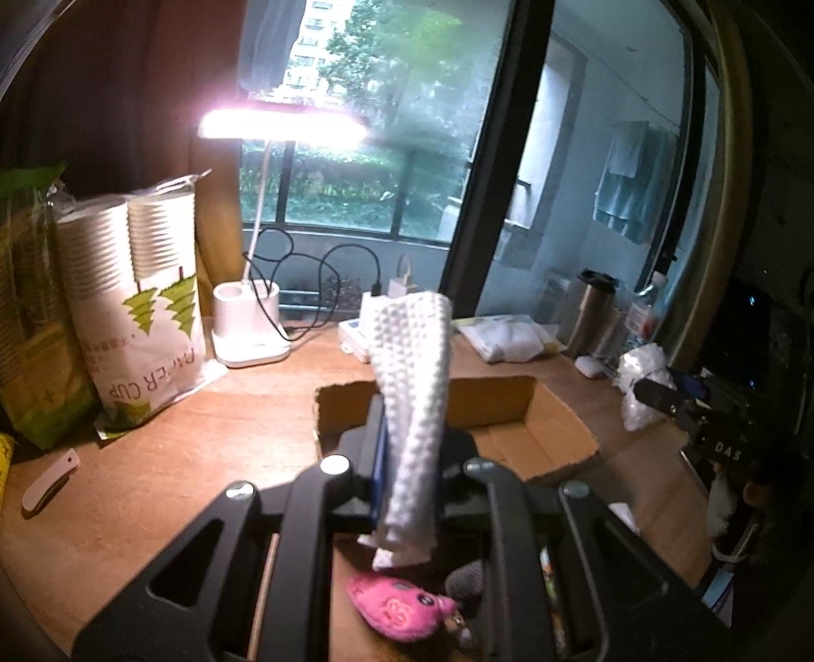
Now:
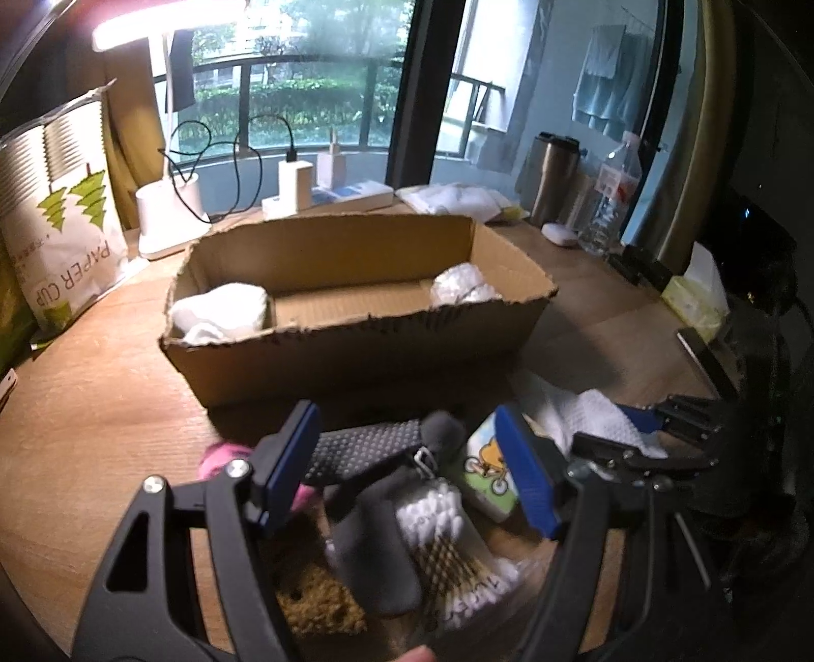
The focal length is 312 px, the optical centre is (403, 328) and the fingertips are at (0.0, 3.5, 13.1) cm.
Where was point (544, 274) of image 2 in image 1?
[590, 433]
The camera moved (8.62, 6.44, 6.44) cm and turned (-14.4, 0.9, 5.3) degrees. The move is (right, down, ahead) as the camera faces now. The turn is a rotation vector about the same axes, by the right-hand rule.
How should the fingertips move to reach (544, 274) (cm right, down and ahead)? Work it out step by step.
Match in image 1: (590, 433)
Lens distortion: too large to triangulate
Estimated depth ≈ 22.5 cm
Right of the camera ≈ 11.0 cm
Down from the camera ≈ -4.3 cm
From the fingertips = (right, down, depth) - fingertips = (11.0, -4.3, 22.5) - (0.0, 3.5, 13.1) = (11.0, -7.8, 9.4) cm
If I closed now, would that point be between the fingertips? no
